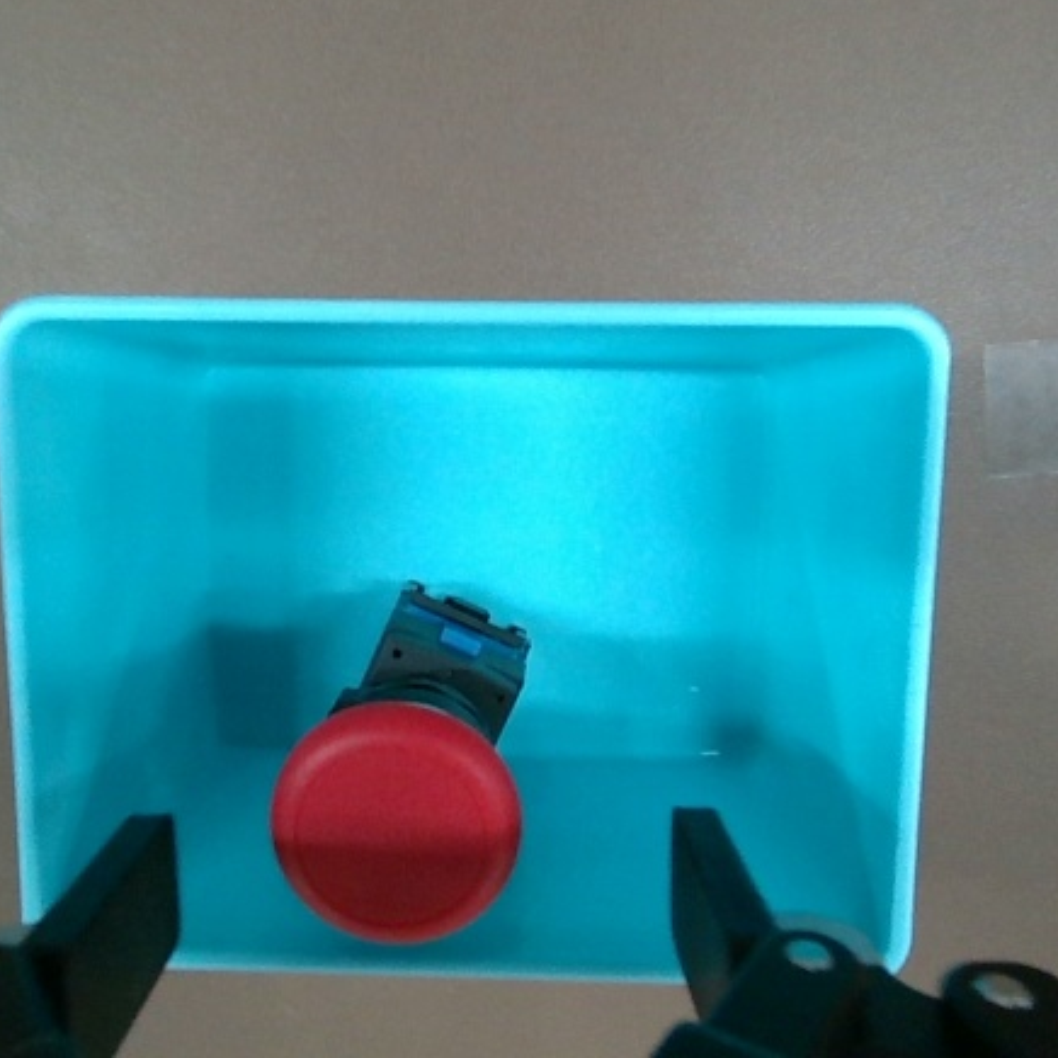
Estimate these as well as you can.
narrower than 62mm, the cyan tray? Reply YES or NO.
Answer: NO
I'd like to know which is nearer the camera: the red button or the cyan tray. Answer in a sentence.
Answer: The nearer one is the red button.
